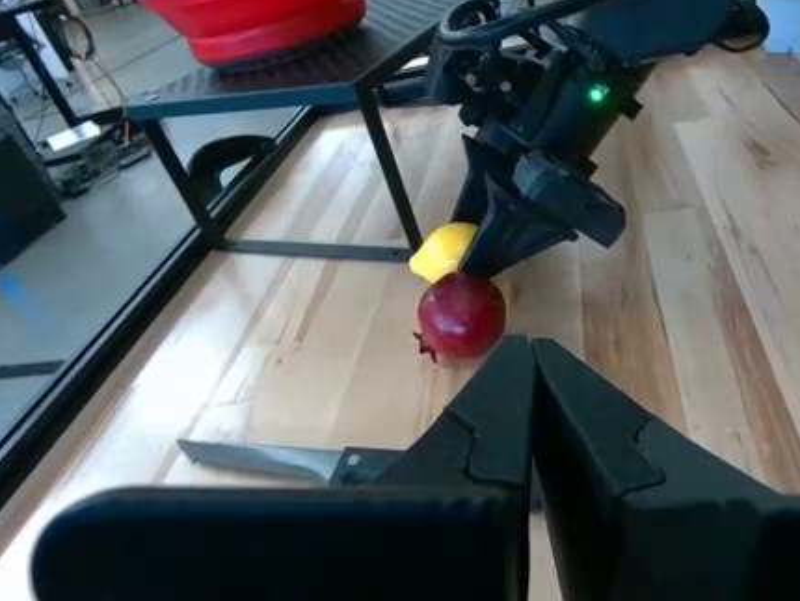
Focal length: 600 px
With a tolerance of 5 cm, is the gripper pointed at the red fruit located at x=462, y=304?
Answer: No.
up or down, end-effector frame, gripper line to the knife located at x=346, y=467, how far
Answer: 12.9 cm down.
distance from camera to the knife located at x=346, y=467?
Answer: 28.4 cm.
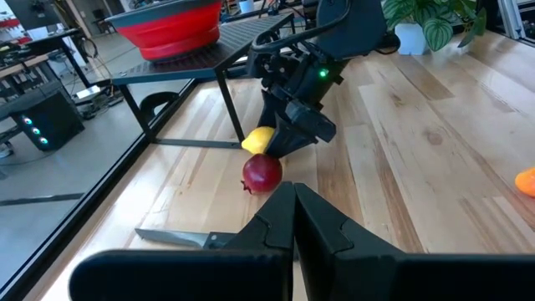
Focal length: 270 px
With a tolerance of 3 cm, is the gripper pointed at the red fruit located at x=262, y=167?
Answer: No.
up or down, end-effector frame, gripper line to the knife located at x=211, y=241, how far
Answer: 12.9 cm down.
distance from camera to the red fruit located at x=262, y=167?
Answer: 31.9 cm.
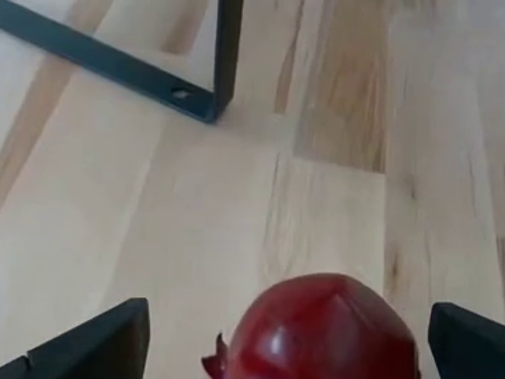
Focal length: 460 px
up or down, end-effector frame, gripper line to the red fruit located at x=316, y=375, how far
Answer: 0.3 cm down.
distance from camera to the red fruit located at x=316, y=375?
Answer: 9.8 cm.
